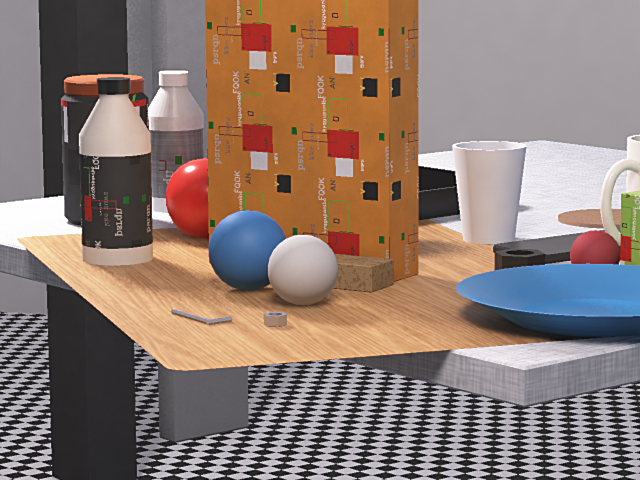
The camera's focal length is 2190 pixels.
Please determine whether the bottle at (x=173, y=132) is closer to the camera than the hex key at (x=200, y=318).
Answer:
No
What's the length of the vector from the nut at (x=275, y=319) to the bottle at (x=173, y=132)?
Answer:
Approx. 0.59 m
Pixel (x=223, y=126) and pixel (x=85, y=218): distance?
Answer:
Approx. 0.15 m
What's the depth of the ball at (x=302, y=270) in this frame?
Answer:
Approx. 1.74 m
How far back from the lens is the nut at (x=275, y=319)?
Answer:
Approx. 1.69 m
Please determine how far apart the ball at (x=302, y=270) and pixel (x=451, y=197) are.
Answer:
Approx. 0.51 m
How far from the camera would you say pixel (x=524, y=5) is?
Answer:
Approx. 4.52 m
